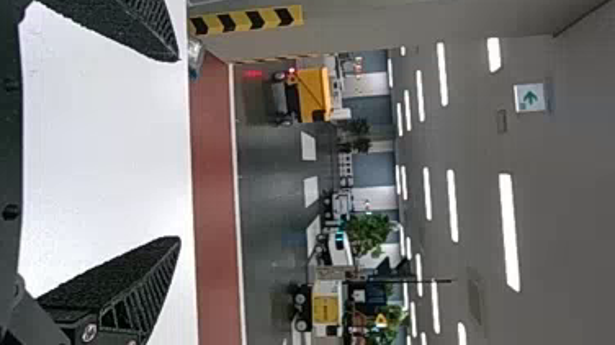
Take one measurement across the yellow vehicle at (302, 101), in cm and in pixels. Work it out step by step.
True size ≈ 68.3 cm
Opposite edges: (300, 70), (304, 121)
Size in the image = √((304 − 300)² + (121 − 70)²) = 51 px
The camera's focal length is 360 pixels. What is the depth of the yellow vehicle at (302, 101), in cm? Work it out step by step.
Distance from the camera = focal length × true size / size in the image = 360 × 68.3 / 51 = 482.1 cm
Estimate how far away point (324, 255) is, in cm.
754.9
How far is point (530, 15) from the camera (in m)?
2.392
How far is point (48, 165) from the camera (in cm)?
35.2
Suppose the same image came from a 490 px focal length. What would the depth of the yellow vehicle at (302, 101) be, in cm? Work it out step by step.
Distance from the camera = focal length × true size / size in the image = 490 × 68.3 / 51 = 656.2 cm
